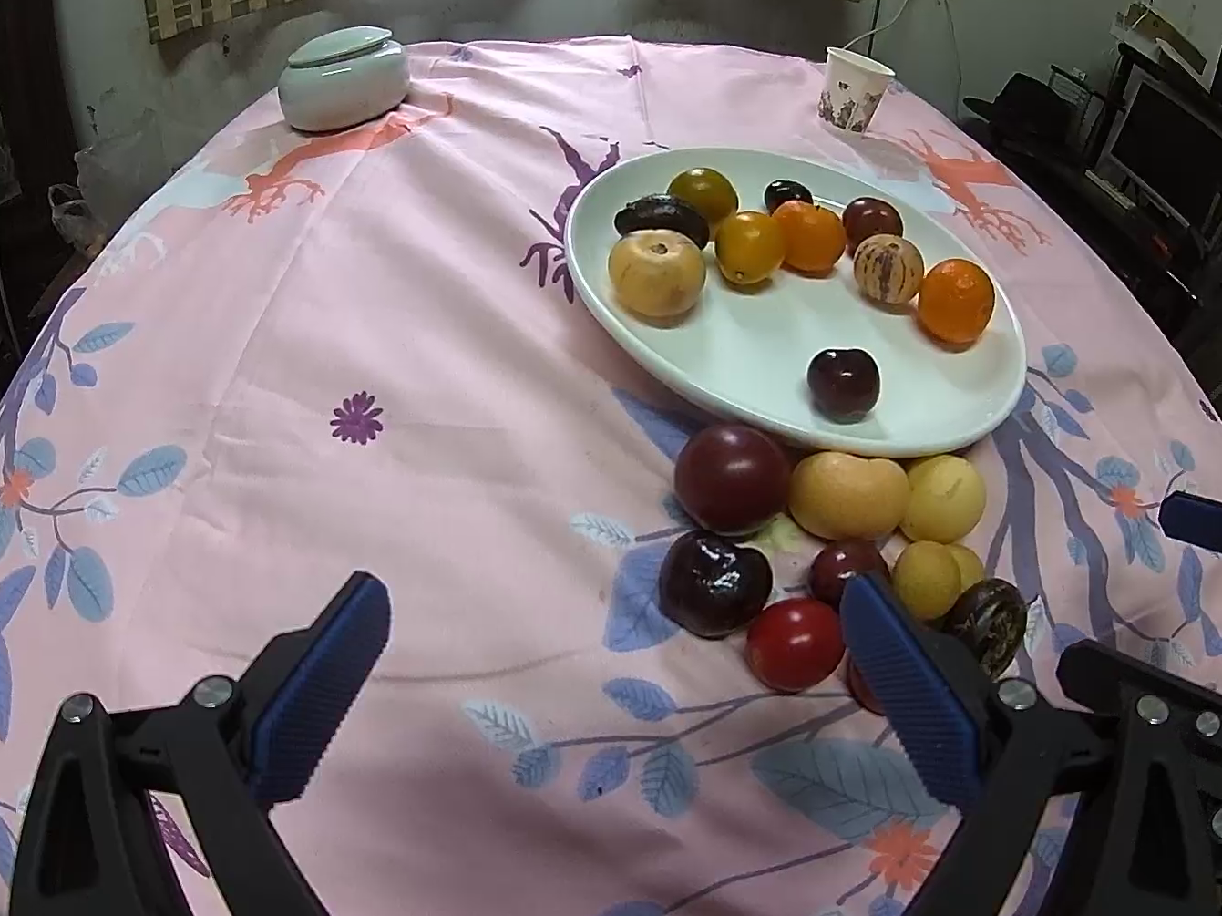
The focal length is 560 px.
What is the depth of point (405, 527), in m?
0.195
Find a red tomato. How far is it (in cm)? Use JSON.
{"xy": [793, 644], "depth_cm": 15.2}
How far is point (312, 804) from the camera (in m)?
0.124
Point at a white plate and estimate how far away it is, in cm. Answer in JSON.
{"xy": [737, 357], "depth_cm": 25.5}
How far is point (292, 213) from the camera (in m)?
0.334
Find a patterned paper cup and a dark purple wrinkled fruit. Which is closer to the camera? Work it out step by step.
Patterned paper cup: at (858, 81), depth ≈ 43.1 cm
Dark purple wrinkled fruit: at (716, 583), depth ≈ 16.6 cm
Comparison: 16.6 < 43.1
Closer: dark purple wrinkled fruit
